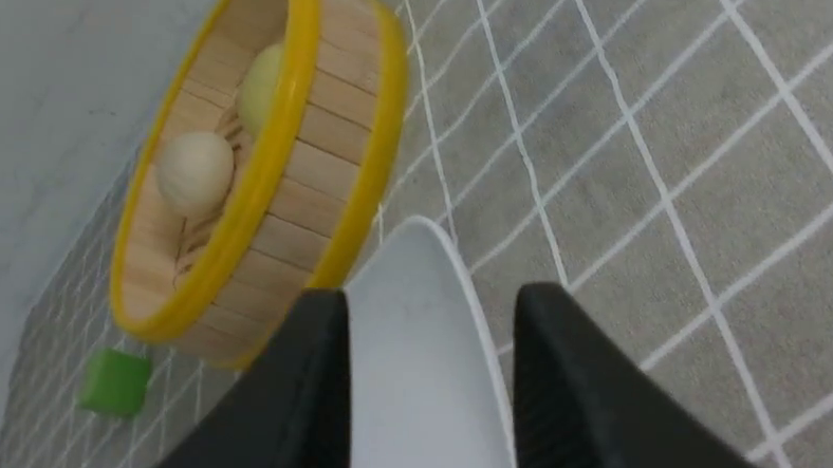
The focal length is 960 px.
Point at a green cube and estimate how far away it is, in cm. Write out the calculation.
Pixel: (117, 371)
Edges: (83, 375), (145, 391)
Size in the image = √((145 - 83)² + (391 - 375)²) = 64 px
Physical size ≈ 4.2 cm
Distance from the camera = focal length × physical size / size in the image = 960 × 4.2 / 64 = 63.0 cm
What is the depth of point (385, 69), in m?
0.487
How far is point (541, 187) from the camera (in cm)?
35.8
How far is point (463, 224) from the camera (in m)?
0.395
